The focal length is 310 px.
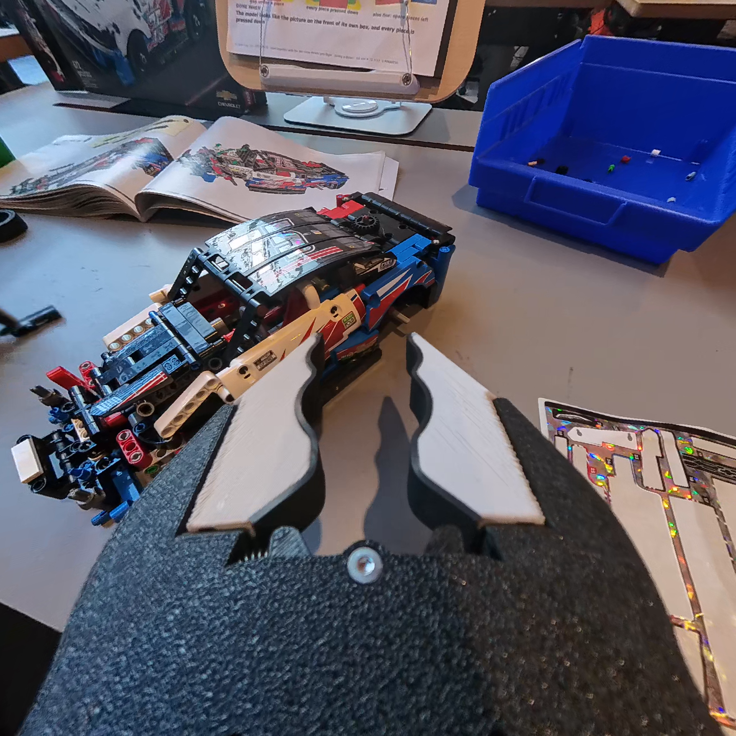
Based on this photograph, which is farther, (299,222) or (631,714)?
(299,222)

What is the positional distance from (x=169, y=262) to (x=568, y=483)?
1.148 ft

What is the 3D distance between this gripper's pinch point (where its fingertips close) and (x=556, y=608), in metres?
0.121

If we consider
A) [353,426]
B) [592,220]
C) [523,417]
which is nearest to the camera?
[523,417]

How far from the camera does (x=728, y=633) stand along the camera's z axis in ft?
0.437

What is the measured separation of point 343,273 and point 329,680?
17.8cm

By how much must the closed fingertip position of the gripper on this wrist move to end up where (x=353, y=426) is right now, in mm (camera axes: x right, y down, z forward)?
(-9, 51, 42)

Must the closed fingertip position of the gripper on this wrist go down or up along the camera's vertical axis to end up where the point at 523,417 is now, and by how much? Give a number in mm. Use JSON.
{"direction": "down", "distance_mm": 28}

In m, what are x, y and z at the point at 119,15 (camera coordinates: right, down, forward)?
(-0.397, -0.562, 0.493)

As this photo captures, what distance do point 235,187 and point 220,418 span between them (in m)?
0.348

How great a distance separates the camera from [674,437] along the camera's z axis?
7.26 inches

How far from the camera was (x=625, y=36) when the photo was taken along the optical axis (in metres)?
1.165

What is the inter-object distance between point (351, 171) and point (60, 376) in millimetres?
375

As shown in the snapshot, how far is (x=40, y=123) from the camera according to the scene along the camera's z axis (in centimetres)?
52.1

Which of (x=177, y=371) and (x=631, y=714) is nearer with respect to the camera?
(x=631, y=714)

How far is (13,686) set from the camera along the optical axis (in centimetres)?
17.1

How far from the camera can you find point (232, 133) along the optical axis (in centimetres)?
38.8

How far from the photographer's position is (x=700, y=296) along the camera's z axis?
10.22 inches

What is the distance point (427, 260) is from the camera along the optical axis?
23.3 centimetres

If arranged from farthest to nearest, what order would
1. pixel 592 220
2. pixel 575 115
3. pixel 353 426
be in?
pixel 575 115 > pixel 592 220 > pixel 353 426

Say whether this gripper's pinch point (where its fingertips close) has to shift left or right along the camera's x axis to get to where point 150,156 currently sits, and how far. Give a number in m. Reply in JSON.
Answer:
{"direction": "left", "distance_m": 0.251}

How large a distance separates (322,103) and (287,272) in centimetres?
57.0

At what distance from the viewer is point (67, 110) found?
1.825 feet

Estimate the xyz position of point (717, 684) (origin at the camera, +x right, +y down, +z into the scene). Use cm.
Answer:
(14.1, 12.7, 12.4)

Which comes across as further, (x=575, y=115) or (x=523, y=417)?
(x=575, y=115)

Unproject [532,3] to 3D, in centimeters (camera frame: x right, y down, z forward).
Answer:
(54.9, -121.7, 103.2)

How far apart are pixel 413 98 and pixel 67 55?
0.676 meters
